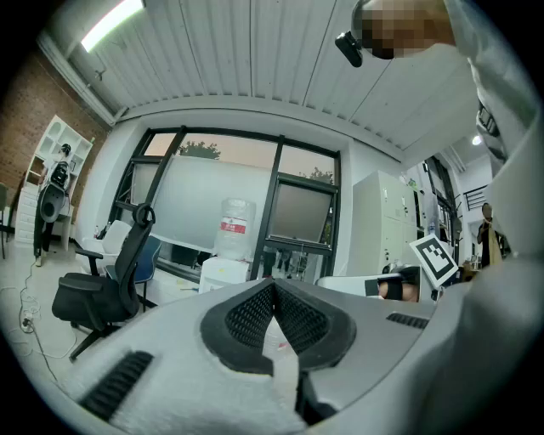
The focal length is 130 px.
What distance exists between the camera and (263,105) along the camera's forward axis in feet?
4.66

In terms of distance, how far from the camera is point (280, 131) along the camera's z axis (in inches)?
64.86

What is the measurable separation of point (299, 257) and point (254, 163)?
1488 mm

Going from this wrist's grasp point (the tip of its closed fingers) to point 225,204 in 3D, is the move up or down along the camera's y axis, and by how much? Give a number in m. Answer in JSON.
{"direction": "up", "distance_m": 0.126}

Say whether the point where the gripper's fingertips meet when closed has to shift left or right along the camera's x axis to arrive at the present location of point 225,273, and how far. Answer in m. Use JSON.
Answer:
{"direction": "left", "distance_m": 0.308}

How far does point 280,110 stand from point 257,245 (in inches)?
69.66

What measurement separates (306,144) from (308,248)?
150.1 cm

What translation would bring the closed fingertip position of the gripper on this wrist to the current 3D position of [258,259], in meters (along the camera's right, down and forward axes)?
(-0.158, 0.452, 1.261)

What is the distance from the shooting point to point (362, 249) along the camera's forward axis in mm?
1013

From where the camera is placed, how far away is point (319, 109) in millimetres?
1422

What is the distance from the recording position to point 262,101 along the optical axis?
1.42m

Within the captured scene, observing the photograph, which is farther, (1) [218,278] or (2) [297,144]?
(2) [297,144]

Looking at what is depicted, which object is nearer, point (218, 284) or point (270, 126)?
point (218, 284)

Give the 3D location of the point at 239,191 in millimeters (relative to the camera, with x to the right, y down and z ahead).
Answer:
(-418, -289, 1576)

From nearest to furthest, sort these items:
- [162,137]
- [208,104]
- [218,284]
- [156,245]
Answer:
1. [218,284]
2. [156,245]
3. [208,104]
4. [162,137]

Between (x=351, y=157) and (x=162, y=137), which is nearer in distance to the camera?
(x=351, y=157)

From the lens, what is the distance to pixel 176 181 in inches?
61.17

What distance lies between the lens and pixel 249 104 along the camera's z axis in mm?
1411

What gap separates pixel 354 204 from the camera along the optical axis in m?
1.28

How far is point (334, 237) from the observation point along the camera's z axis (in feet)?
4.88

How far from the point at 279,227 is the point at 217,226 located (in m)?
0.77

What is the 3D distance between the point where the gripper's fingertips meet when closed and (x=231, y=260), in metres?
0.85

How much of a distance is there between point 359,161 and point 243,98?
1809 mm

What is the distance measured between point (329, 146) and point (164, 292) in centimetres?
280.3

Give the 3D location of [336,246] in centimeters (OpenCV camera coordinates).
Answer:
(78.5, 40.1, 144.9)

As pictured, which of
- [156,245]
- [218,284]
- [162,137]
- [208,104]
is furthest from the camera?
[162,137]

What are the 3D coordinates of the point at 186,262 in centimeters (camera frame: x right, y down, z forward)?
(-130.8, 74.6, 167.0)
